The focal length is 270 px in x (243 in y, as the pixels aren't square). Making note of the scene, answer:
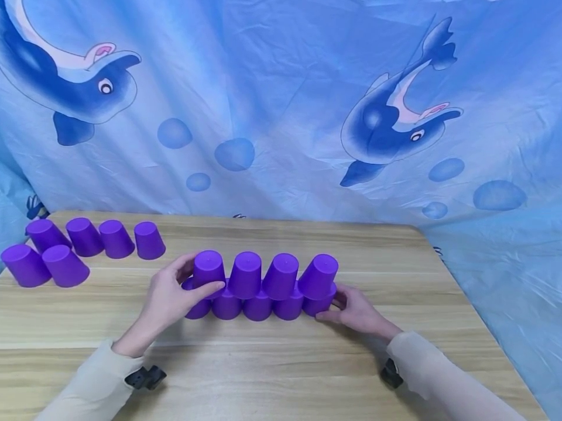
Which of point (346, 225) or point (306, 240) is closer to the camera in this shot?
point (306, 240)

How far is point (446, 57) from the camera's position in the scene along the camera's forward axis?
0.464 metres

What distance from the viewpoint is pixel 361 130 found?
55.6 cm

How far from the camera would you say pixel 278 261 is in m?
0.446

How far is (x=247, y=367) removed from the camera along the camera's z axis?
1.517ft

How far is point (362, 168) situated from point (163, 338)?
1.810 feet

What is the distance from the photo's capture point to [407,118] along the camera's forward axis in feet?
1.791

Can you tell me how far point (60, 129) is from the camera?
1.677 feet

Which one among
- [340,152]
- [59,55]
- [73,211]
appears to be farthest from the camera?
[73,211]

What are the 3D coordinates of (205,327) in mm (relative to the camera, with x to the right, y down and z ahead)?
(-142, 245, 505)

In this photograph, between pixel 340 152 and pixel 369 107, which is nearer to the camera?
pixel 369 107

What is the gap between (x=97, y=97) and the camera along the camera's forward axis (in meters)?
0.466

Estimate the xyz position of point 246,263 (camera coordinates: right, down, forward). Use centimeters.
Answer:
(-5.6, 9.3, 43.2)

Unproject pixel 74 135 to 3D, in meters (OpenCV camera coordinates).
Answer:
(-0.410, -0.166, 0.518)

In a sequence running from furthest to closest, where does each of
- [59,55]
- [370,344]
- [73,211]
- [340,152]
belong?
[73,211] > [340,152] > [370,344] > [59,55]

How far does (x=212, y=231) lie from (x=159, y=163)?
8.91 inches

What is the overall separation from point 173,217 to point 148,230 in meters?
0.164

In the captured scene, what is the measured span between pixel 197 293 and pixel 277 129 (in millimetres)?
367

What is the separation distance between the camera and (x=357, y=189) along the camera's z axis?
2.158ft

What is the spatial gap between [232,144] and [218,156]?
0.160ft

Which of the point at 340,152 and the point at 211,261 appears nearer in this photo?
the point at 211,261

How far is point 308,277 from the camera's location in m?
0.480

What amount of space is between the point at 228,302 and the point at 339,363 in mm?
235
